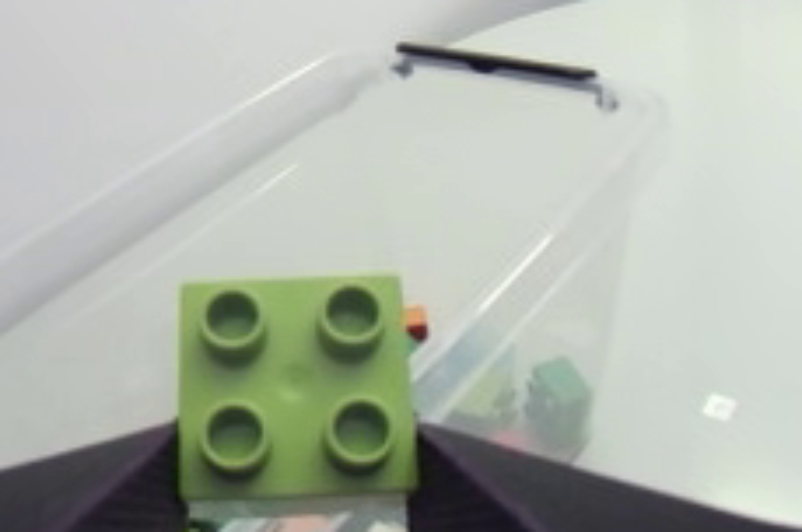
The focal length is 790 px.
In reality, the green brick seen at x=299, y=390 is 3.1 centimeters wide.
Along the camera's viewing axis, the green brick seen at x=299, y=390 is 10.2 centimeters out.
